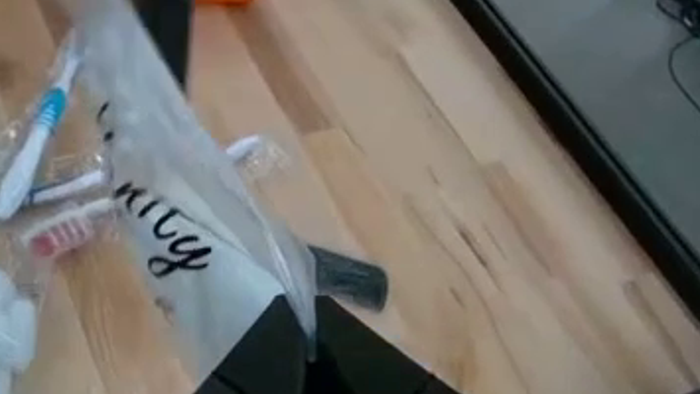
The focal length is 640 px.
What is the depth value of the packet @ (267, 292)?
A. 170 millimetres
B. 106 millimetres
B
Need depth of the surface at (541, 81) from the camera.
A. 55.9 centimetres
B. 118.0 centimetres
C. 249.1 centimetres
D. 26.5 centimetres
A
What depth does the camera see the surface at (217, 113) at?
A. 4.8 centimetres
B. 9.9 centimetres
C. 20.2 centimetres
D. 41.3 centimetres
D
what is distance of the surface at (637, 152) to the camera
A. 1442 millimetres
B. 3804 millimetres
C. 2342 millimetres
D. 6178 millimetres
C
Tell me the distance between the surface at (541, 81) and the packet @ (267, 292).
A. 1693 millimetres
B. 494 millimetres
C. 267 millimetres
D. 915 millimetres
B
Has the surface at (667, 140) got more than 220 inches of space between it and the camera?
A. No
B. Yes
A
